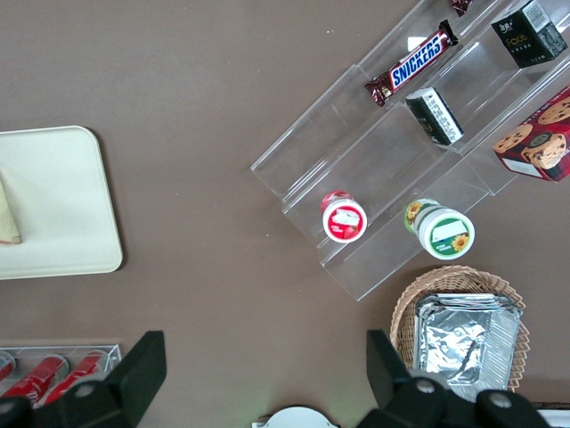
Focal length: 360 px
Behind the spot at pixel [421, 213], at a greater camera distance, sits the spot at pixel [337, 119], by 161 mm.
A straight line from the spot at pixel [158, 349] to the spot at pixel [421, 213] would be 344 mm long.
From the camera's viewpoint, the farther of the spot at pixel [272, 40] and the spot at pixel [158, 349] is the spot at pixel [272, 40].
